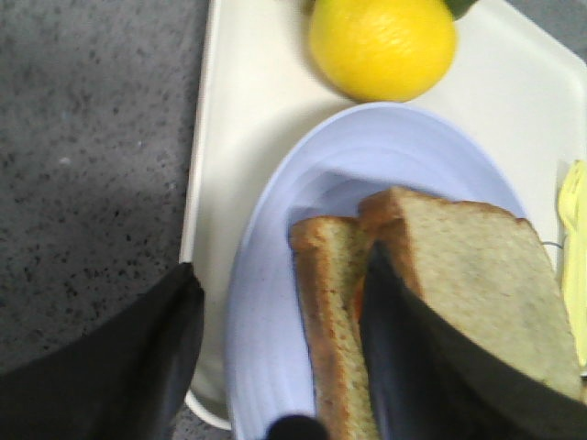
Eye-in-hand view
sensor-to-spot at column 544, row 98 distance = 386 millimetres.
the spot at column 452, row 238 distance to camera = 188 millimetres.
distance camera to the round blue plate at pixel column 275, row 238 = 198 millimetres.
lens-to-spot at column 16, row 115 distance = 159 millimetres.
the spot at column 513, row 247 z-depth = 221 millimetres.
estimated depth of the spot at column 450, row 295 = 175 millimetres.
